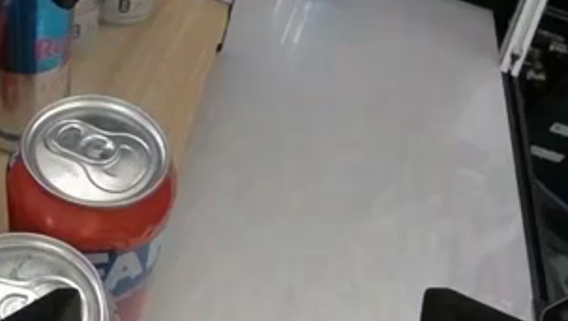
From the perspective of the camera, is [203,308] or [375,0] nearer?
[203,308]

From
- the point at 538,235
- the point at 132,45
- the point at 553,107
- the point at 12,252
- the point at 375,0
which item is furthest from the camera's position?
the point at 553,107

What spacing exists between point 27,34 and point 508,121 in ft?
1.57

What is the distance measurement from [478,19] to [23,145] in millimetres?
630

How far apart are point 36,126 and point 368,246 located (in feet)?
0.99

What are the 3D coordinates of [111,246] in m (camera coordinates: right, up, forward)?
(-0.063, -0.031, 0.213)

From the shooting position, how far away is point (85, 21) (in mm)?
394

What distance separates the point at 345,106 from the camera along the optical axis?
0.56m

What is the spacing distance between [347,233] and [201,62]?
6.79 inches

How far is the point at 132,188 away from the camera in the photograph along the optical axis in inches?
8.54

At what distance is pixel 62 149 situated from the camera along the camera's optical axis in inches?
8.51

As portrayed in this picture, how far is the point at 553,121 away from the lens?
0.85 m

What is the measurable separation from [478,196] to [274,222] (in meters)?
0.19

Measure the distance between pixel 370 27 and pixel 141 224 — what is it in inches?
19.25

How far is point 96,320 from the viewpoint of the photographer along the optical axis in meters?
0.18

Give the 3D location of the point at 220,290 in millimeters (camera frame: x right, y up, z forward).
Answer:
(-43, -87, 401)

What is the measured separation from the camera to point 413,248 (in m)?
0.48

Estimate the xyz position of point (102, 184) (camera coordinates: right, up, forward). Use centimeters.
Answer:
(-6.6, -0.9, 21.4)

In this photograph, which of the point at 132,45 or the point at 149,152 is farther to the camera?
the point at 132,45

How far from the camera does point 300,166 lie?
49.9cm

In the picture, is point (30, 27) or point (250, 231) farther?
point (250, 231)

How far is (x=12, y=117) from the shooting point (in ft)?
1.08

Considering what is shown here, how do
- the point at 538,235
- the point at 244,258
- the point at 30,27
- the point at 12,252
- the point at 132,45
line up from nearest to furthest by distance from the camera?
the point at 12,252 < the point at 30,27 < the point at 244,258 < the point at 132,45 < the point at 538,235
